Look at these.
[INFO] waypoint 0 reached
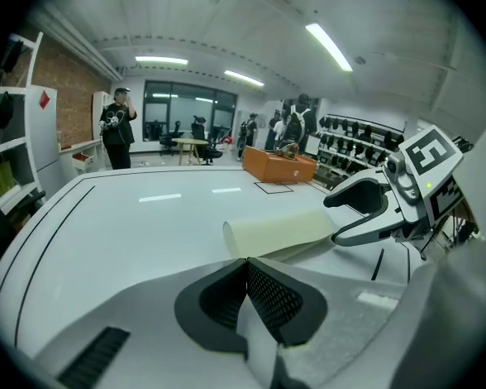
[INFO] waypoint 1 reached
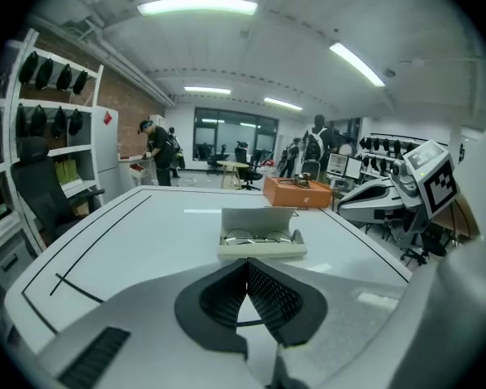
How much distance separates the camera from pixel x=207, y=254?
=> ~0.201 m
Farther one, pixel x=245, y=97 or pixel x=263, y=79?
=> pixel x=245, y=97
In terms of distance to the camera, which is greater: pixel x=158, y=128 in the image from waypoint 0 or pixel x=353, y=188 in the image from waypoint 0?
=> pixel x=158, y=128 in the image from waypoint 0
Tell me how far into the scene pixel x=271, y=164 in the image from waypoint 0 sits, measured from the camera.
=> ~0.335 m
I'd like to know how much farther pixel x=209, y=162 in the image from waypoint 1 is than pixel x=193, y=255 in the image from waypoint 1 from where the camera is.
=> ~4.194 m
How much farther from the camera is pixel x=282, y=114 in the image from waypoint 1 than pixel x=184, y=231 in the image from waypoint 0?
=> 4.370 m
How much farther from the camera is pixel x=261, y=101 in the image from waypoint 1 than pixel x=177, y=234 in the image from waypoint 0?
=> 3.711 m
